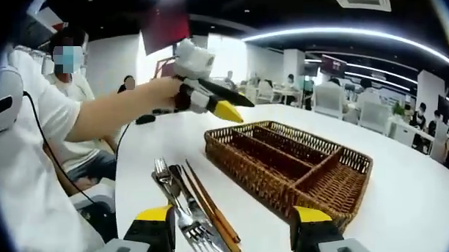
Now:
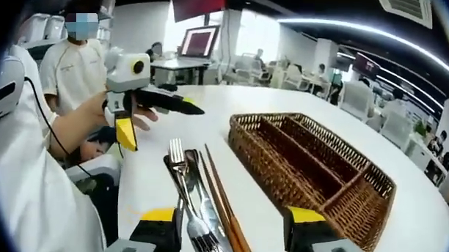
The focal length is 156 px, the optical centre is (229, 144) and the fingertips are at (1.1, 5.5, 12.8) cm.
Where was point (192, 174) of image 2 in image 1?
[177, 183]
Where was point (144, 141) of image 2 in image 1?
[132, 164]
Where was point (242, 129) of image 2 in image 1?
[216, 141]
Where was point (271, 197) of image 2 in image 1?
[249, 190]
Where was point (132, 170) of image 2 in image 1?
[124, 187]
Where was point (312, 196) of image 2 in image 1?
[288, 184]
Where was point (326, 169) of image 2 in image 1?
[297, 160]
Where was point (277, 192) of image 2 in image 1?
[253, 185]
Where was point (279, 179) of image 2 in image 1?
[252, 173]
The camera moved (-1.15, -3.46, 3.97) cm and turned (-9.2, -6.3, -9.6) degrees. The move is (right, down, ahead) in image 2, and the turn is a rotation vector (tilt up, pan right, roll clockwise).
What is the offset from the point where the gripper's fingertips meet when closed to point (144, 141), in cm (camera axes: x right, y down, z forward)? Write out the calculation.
Same point in image 1: (132, 164)
Lens distortion: too large to triangulate
Depth ≈ 30.1 cm
Right of the camera ≈ -18.4 cm
Down from the camera ≈ -0.6 cm
From the fingertips = (right, down, depth) - fingertips = (-18.4, -0.6, 30.1) - (1.1, 5.5, 12.8) = (-19.5, -6.1, 17.3) cm
If I closed now, would that point be between the fingertips? no
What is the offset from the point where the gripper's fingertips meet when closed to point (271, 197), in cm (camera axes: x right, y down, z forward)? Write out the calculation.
Same point in image 1: (249, 190)
Lens distortion: small
Without the rotation = (249, 190) rotated by (9.2, 6.3, 9.6) degrees = (260, 168)
Disparity in y = 168 - 197 = -29 px
Pixels from centre = 168 - 144 = 24 px
Depth = (focal length · move down - pixels from centre · move ahead) / disparity = (156 · (-3.46) - 24 · 3.97) / (-29) = (-539.76 - 95.28) / (-29) = -635.04 / (-29) = 21.9 cm
Right of the camera ≈ 6.5 cm
Down from the camera ≈ 8.0 cm
From the fingertips = (right, down, depth) - fingertips = (6.5, 8.0, 21.9) - (1.1, 5.5, 12.8) = (5.4, 2.5, 9.1) cm
If I closed now, would that point be between the fingertips? no
